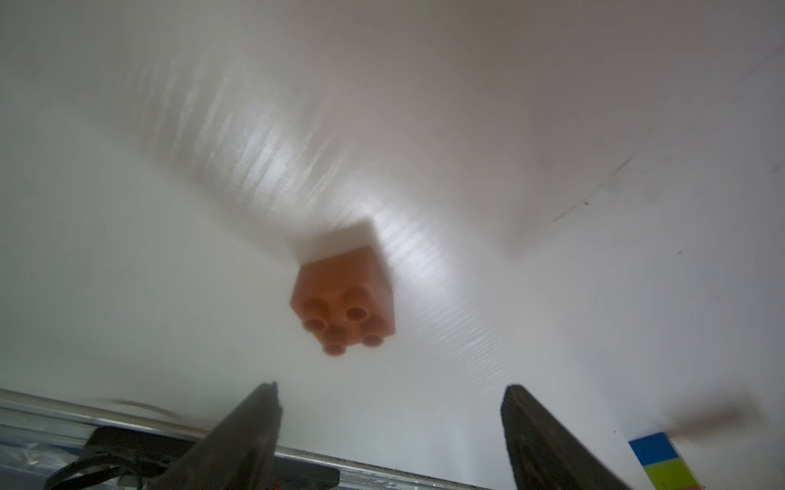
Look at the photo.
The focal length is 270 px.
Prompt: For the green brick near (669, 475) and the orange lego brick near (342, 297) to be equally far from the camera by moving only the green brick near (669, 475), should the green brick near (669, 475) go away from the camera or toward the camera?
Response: toward the camera

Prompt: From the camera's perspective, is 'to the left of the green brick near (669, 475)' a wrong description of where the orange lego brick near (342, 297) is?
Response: no

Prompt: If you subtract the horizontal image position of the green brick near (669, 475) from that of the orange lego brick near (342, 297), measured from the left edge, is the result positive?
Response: no

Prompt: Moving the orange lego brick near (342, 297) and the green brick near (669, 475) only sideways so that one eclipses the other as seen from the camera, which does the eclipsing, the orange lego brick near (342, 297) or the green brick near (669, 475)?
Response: the orange lego brick

